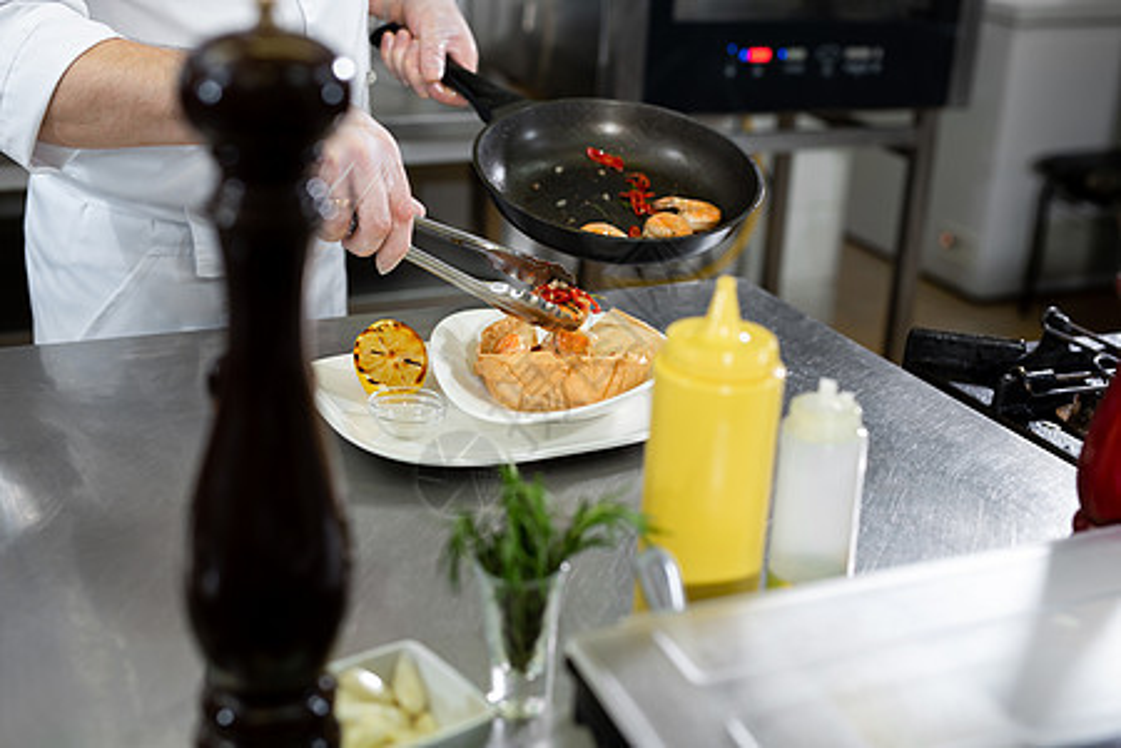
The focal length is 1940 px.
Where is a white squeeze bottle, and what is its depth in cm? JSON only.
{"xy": [818, 487], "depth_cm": 137.8}
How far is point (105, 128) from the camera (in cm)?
180.4
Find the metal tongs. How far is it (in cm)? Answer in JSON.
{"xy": [506, 268], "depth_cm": 181.6}
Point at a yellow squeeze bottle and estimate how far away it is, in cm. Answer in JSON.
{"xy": [713, 445], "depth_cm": 133.5}
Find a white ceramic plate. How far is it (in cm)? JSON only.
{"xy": [467, 430], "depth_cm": 170.5}
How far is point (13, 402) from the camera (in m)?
1.769
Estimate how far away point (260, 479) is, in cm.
114.8
